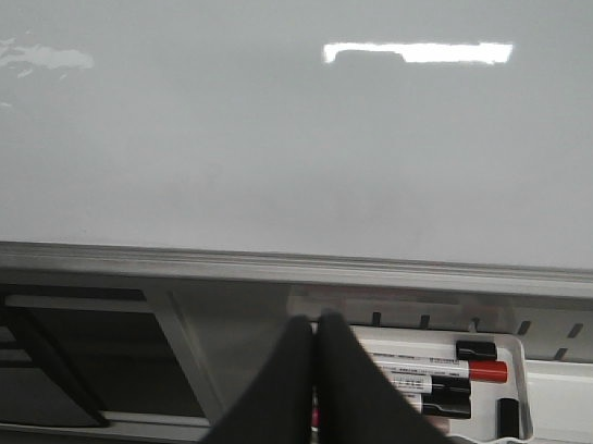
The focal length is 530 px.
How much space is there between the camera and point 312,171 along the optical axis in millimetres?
315

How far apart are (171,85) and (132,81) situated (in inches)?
0.93

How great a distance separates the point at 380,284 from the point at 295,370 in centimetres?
24.5

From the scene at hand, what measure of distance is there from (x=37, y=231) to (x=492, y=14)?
303mm

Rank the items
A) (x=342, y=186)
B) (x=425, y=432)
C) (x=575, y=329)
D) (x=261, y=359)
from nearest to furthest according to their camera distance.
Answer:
(x=425, y=432) < (x=342, y=186) < (x=575, y=329) < (x=261, y=359)

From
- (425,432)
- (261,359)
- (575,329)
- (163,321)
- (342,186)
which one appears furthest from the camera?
(261,359)

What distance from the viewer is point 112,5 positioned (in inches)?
11.87

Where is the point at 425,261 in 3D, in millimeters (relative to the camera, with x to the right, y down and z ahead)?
(79, 24, 324)

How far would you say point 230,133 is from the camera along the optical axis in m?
0.315

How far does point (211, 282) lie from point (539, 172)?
0.688ft

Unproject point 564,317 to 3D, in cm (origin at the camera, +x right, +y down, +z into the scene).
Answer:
(20.4, 7.2, 40.4)

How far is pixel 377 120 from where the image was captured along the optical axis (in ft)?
0.983

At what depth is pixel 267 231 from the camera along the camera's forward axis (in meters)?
0.331

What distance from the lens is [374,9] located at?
0.279 m

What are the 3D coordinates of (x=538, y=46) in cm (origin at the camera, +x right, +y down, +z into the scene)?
(12.6, -9.2, 27.3)

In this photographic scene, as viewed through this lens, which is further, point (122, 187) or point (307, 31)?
point (122, 187)

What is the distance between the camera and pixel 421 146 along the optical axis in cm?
30.1

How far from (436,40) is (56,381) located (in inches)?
20.04

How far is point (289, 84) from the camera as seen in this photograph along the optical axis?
0.984 feet

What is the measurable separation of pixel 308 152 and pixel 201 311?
19.9 cm

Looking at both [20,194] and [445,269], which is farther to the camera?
[20,194]

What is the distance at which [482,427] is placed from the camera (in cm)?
40.8
